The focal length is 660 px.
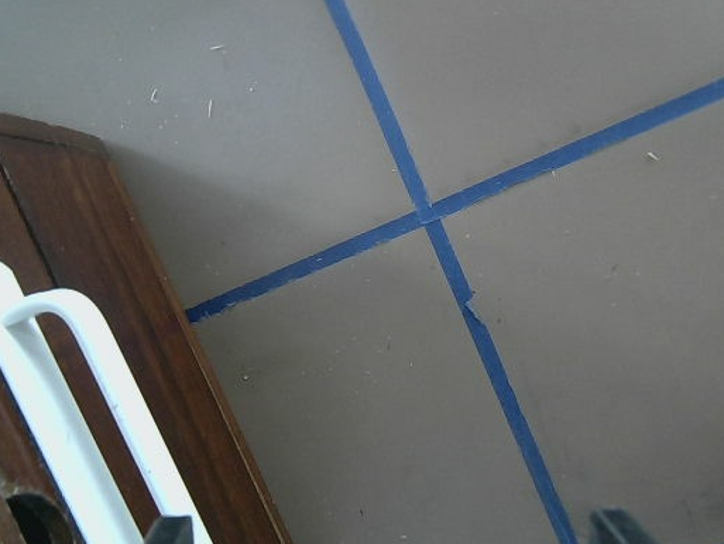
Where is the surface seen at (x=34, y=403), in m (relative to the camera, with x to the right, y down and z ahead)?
(-0.117, 0.047, 0.228)

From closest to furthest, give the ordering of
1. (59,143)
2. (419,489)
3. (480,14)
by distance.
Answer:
(59,143) < (480,14) < (419,489)

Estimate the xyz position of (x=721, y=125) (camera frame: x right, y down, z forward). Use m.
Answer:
(0.188, -0.077, 0.352)

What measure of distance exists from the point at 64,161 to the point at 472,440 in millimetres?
270

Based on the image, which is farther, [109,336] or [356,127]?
[356,127]

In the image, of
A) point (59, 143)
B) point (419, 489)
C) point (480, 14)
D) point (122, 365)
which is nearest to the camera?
point (122, 365)

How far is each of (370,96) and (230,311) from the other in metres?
0.15

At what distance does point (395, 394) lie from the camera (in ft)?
1.26

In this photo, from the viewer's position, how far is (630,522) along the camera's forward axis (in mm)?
137

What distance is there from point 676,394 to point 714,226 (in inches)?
3.67

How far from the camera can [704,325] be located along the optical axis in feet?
1.18

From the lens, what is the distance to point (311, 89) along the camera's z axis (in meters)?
0.38

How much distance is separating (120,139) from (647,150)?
0.987ft

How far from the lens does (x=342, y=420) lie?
39.0cm

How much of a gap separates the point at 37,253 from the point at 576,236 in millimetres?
272

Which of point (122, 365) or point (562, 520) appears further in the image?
point (562, 520)

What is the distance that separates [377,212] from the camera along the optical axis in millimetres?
378

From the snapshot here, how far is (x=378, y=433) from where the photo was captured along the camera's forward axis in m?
0.39

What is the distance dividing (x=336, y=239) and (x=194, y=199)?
0.09 m

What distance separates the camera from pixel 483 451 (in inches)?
15.01

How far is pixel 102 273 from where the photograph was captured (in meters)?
0.32

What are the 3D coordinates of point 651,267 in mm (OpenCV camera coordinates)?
(157, -2, 362)

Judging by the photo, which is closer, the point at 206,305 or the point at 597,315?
the point at 597,315
